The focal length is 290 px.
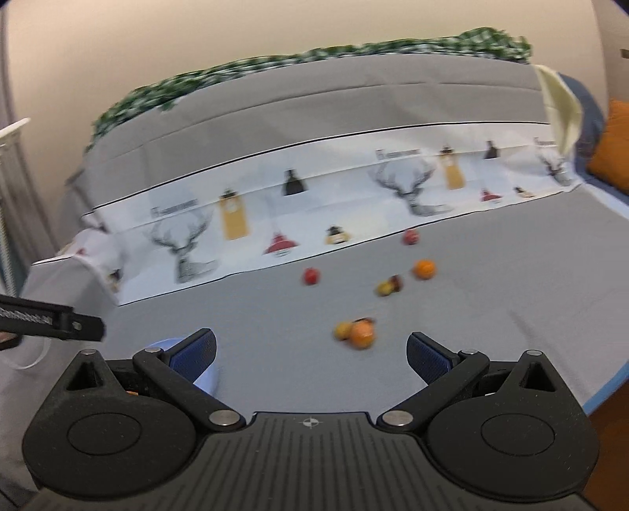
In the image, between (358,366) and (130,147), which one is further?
(130,147)

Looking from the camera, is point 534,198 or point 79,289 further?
point 534,198

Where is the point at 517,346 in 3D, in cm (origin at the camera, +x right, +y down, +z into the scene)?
(29.6, 11.9, 33.8)

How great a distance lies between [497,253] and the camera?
1.704ft

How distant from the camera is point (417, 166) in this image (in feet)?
2.373

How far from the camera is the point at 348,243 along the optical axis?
658 millimetres

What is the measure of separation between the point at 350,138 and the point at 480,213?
38.7 cm

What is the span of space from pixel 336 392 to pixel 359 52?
0.868m

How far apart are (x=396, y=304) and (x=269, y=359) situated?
0.735ft

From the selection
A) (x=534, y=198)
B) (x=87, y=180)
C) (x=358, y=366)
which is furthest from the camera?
(x=534, y=198)

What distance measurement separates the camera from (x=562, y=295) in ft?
1.248

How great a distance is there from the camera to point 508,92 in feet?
2.200

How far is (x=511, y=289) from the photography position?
1.405 feet

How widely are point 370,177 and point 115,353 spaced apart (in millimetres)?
721

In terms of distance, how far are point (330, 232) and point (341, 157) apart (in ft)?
0.632

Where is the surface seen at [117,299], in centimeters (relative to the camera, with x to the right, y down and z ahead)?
(-48.5, 9.0, 61.6)

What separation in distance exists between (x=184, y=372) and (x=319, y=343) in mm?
354

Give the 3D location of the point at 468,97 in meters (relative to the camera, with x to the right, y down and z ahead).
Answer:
(0.456, -0.486, 0.673)

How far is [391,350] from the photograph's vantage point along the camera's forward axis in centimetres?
39.6

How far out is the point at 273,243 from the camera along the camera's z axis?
0.701 metres

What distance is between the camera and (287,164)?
27.47 inches

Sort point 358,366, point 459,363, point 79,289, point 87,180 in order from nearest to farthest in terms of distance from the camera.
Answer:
point 459,363 → point 358,366 → point 79,289 → point 87,180

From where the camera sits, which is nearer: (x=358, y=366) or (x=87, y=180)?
(x=358, y=366)
